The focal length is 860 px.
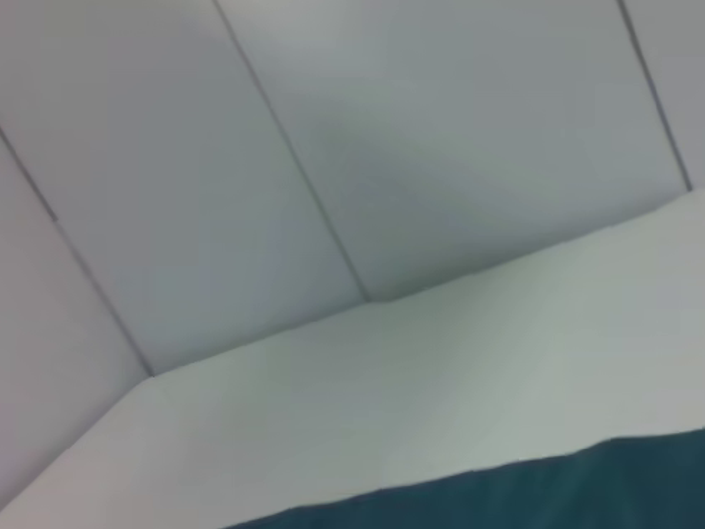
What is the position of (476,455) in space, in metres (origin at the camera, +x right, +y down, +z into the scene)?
(0.088, 0.135, 0.605)

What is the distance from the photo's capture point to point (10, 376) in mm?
1095

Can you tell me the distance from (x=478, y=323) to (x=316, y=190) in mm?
290

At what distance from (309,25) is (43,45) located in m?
0.348

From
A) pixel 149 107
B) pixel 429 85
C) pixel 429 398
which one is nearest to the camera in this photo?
pixel 429 398

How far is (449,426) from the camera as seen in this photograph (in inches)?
26.12

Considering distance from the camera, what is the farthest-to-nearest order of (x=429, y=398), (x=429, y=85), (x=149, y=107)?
(x=149, y=107) > (x=429, y=85) > (x=429, y=398)

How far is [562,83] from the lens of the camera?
2.858 feet

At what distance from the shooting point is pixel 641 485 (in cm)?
48.4

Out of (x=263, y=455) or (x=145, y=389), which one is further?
(x=145, y=389)

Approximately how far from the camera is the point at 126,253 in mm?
1175

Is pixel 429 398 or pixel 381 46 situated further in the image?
pixel 381 46

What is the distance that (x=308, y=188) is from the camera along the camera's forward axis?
102.8cm

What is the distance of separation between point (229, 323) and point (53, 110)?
1.128 ft

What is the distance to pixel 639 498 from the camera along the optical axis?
0.475 m

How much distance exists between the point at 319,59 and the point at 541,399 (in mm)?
486

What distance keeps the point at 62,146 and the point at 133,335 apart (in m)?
0.277

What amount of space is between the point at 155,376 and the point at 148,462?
33.4cm

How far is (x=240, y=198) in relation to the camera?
1.068 m

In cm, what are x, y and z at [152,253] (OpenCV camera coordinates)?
(-26.3, -1.4, 115.9)

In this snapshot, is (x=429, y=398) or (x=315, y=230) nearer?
(x=429, y=398)

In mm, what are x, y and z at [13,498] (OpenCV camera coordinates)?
(-407, 282, 1063)

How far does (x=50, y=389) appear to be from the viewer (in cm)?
113.5
